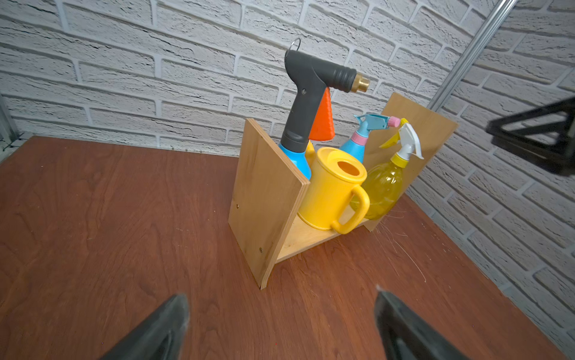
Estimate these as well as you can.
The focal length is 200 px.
The 3D distance between the spot at [199, 156] and the spot at [508, 17] comes to 957 mm.
The spot at [199, 156] has a depth from the camera of 554 mm.
Depth comparison of the spot at [508, 17] and the spot at [103, 183]: the farther is the spot at [508, 17].
Between the spot at [153, 74] and the spot at [103, 183], the distance is 246 mm.
The spot at [166, 259] has a depth from the camera of 334 mm.
